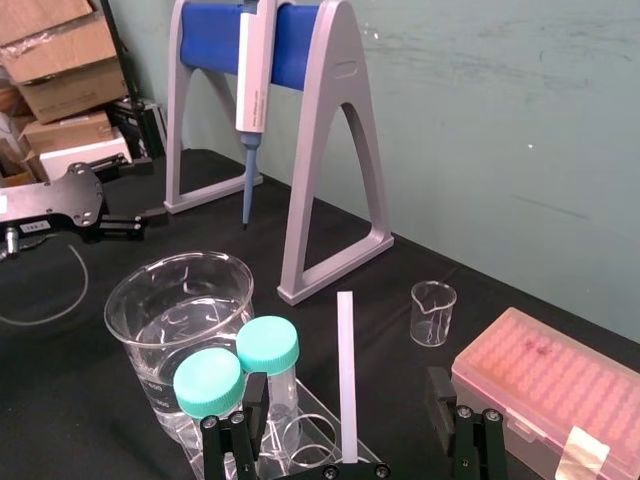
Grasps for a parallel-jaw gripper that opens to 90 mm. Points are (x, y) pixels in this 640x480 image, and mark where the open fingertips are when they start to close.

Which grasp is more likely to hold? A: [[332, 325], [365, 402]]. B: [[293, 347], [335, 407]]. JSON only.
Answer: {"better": "A", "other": "misses"}

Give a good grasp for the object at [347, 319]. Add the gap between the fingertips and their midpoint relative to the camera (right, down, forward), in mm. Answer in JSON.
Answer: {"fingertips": [[314, 372], [378, 371]], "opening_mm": 29, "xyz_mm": [10, 56, 177]}

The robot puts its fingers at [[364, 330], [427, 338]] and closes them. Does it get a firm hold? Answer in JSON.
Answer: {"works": false, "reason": "finger_hits_object"}

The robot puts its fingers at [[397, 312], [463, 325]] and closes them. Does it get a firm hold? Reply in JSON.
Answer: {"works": true}

